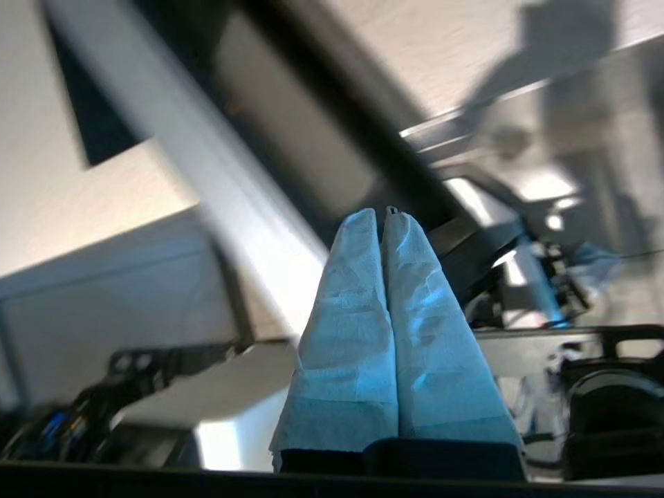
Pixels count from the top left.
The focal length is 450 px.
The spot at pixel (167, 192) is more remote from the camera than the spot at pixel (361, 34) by 14 cm.
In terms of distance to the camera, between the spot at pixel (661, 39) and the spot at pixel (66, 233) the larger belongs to the spot at pixel (66, 233).
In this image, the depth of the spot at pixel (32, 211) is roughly 68 cm.
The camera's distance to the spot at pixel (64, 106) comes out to 60 cm.
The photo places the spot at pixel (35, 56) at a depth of 61 cm.
